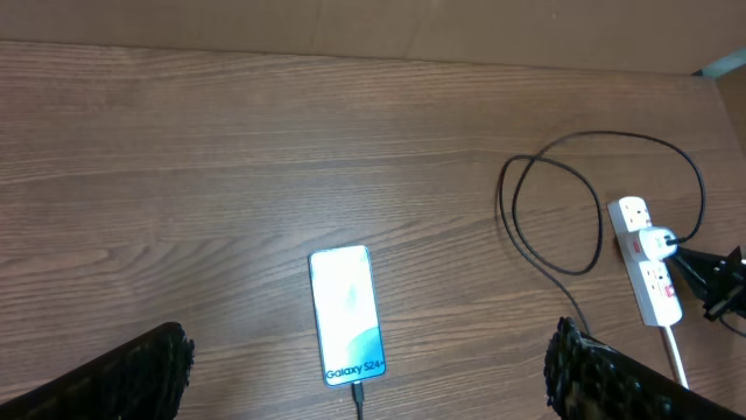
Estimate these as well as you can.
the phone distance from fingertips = 15 inches.
